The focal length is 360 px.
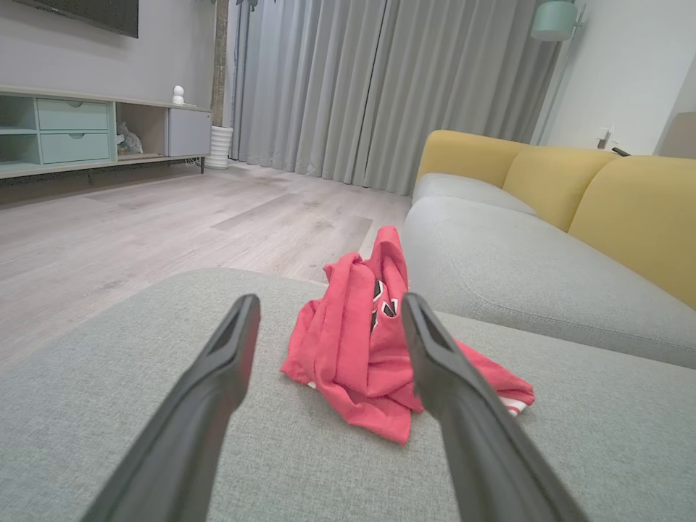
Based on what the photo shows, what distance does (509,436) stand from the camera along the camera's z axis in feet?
0.205

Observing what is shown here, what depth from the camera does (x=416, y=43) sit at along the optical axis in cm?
322.4

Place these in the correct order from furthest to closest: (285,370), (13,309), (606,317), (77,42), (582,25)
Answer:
(582,25) > (77,42) > (13,309) > (606,317) > (285,370)

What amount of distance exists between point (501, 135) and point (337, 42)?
1731 mm

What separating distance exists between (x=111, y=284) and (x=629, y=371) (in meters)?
1.208

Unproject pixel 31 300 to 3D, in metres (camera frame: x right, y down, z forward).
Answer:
(-0.849, 0.105, 0.879)

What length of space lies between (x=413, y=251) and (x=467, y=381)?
1.094m

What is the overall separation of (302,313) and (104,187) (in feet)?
7.221

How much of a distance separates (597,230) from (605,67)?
5.070 feet

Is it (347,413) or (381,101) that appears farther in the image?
(381,101)

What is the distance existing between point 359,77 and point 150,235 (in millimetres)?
2677

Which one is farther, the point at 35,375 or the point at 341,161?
the point at 341,161

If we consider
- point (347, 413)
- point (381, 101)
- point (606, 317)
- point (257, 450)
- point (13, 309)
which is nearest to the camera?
point (257, 450)

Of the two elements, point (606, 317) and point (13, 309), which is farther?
point (13, 309)

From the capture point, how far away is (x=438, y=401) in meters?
0.078

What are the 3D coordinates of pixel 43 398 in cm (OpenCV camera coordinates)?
(-21.3, 9.6, 22.6)

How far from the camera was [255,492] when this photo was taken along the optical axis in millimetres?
188

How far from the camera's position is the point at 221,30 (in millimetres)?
2837

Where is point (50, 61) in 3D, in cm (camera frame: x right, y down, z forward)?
(-155.4, -105.2, 174.6)

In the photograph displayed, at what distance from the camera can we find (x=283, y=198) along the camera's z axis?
8.322 feet

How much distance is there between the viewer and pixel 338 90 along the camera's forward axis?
343.2 cm

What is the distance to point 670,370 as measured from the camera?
0.420m

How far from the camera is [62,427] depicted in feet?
0.675
